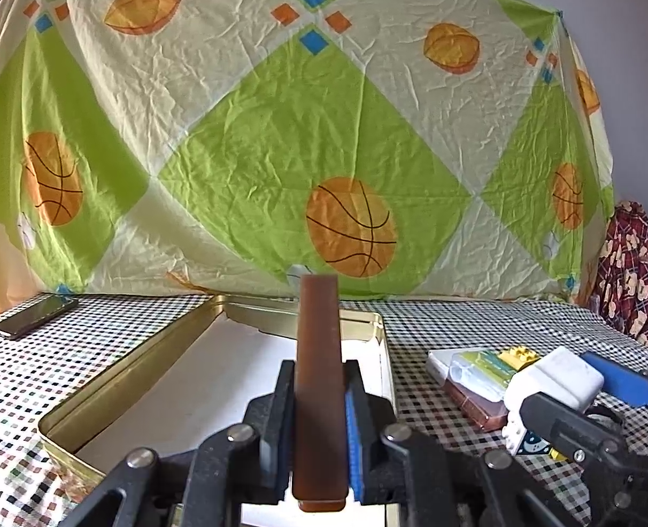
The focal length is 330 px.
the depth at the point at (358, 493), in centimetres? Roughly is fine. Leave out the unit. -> 6
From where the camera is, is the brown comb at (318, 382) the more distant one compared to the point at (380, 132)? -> no
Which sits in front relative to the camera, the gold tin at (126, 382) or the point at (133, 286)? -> gold tin at (126, 382)
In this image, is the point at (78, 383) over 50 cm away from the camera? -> no
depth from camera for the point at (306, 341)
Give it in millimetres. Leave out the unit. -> 112
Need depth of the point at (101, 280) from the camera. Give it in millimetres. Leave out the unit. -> 439
